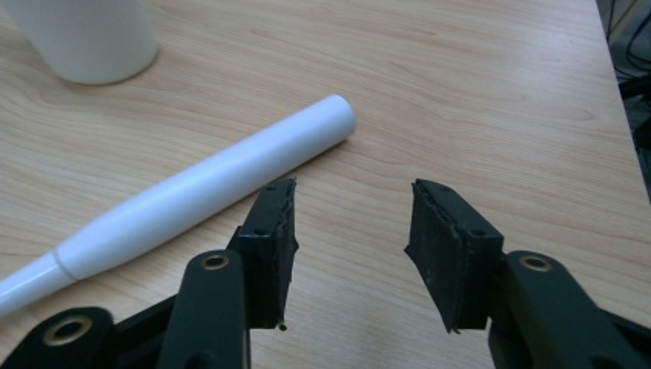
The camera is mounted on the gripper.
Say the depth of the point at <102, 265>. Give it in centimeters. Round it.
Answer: 14 cm.
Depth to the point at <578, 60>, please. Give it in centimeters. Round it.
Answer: 26 cm.
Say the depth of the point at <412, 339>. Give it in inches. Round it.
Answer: 5 in.
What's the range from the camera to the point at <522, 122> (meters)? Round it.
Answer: 0.21 m.
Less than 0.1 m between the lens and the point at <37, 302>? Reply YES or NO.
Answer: NO.
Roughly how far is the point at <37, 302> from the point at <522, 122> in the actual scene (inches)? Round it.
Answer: 11 in.
